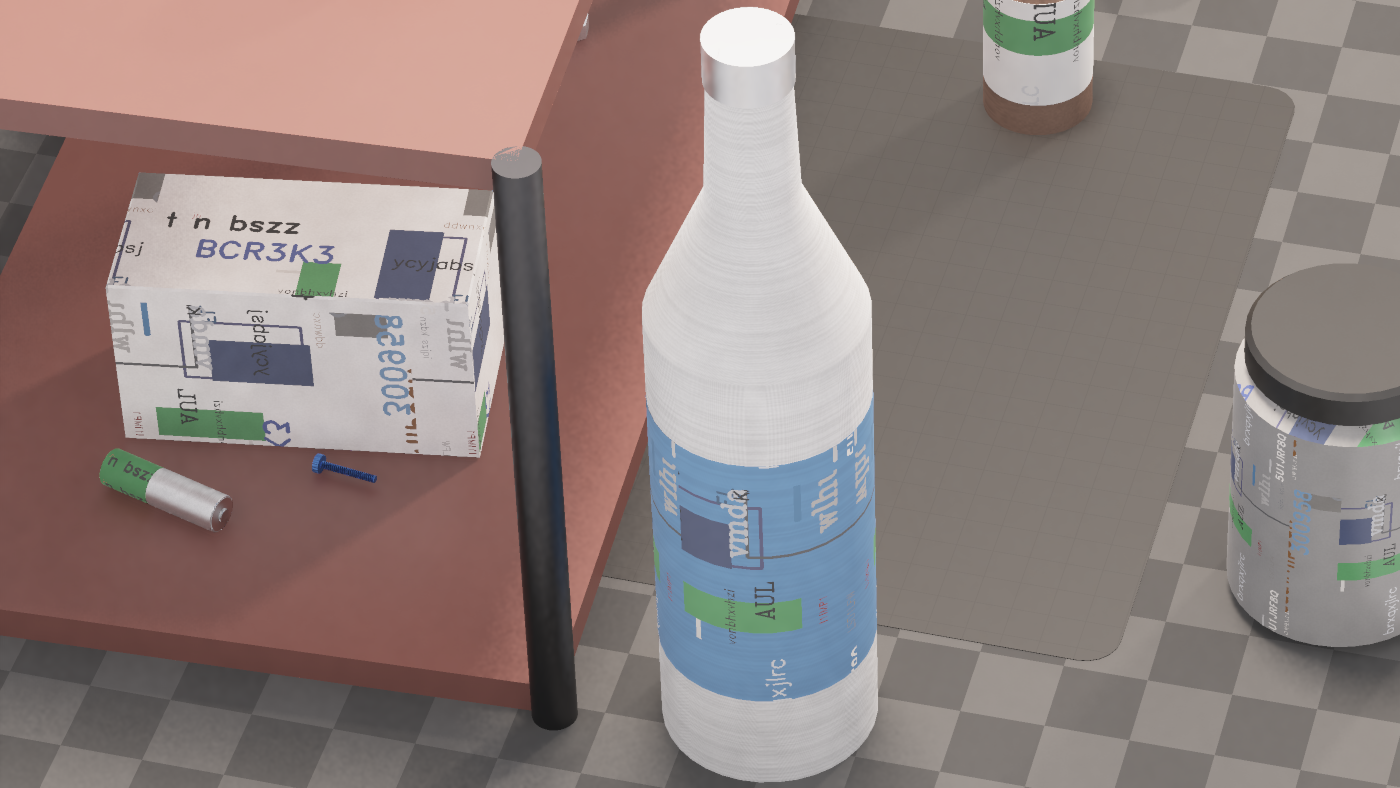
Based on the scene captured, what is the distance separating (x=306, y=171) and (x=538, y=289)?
1.191 feet

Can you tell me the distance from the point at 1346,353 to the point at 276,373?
15.45 inches

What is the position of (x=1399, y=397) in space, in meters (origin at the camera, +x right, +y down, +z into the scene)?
(0.238, 0.001, 1.974)

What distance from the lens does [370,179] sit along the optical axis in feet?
7.350

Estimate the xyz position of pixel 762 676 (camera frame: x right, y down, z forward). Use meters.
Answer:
(0.021, 0.096, 1.979)

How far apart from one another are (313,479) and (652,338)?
250 millimetres

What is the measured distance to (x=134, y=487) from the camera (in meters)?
2.102

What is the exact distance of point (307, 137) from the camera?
188.5 cm

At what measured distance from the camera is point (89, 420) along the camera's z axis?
7.032ft

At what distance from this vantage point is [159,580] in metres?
2.080

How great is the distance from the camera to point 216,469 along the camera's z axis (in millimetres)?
2122

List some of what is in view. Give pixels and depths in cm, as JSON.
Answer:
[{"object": "bolt", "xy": [322, 465], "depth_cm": 211.5}, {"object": "bottle", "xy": [761, 441], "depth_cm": 190.6}]

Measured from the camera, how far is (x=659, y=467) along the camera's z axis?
1943mm

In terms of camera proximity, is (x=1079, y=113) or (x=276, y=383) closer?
(x=276, y=383)

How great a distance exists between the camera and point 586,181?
2.235m

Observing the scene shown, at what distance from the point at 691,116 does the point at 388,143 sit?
1.295 feet

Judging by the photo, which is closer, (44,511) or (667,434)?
(667,434)
